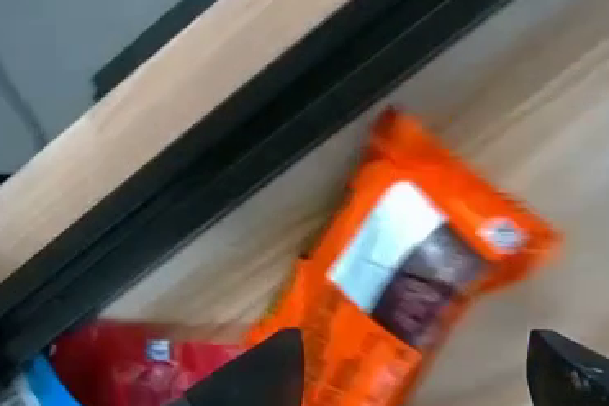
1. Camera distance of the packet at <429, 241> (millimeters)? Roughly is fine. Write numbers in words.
one hundred twenty millimetres
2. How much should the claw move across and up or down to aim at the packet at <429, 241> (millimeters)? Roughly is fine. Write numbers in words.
three millimetres to the right, then nineteen millimetres up
